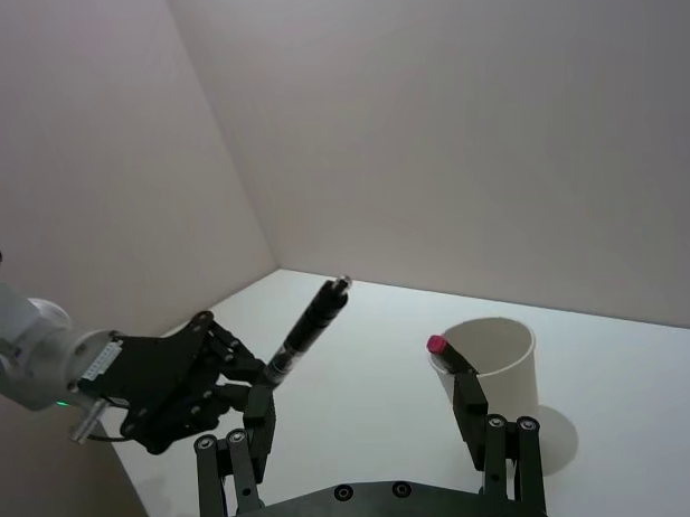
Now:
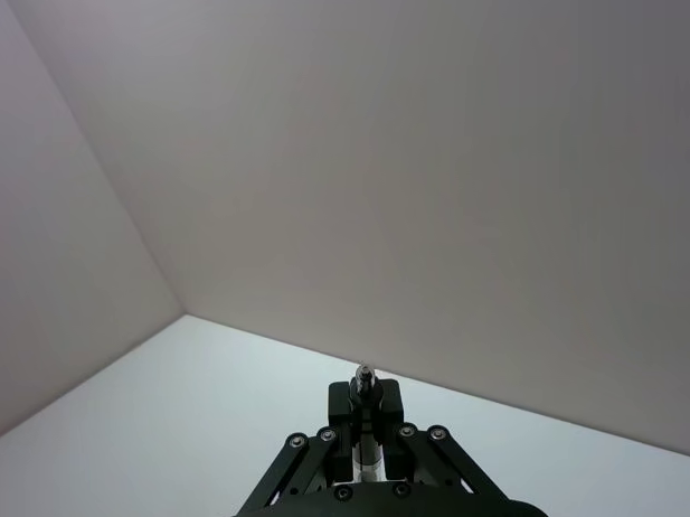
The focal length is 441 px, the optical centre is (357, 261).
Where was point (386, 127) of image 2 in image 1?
[470, 64]
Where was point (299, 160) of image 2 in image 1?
[388, 95]
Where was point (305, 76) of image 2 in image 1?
[407, 22]
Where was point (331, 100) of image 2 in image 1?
[426, 42]
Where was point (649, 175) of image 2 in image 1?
[680, 101]
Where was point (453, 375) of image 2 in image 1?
[497, 291]
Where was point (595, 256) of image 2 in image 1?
[630, 172]
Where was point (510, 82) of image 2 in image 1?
[577, 26]
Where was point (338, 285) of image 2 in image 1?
[405, 210]
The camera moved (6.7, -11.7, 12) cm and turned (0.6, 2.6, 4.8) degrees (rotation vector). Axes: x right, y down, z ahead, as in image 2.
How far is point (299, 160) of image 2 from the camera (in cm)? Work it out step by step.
Match in image 1: (388, 95)
Lens distortion: small
With the camera's turn undone = (388, 95) rotated by (-0.6, -2.6, -4.8) degrees = (354, 99)
Parallax in y = 99 - 160 = -61 px
Pixels from centre = 99 - 261 = -162 px
Depth = (focal length * move down - pixels from centre * move ahead) / parallax = (441 * (-11.7) - (-162) * 12) / (-61) = (-5159.7 - (-1944)) / (-61) = -3215.7 / (-61) = 52.7 cm
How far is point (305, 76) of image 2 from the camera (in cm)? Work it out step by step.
Match in image 1: (407, 22)
Lens distortion: small
With the camera's turn undone = (407, 22) rotated by (-0.6, -2.6, -4.8) degrees = (367, 26)
Parallax in x = 367 - 305 = 62 px
Pixels from centre = 367 - 357 = 10 px
Depth = (focal length * move right - pixels from centre * move ahead) / parallax = (441 * 6.7 - 10 * 12) / 62 = (2954.7 - 120) / 62 = 2834.7 / 62 = 45.7 cm
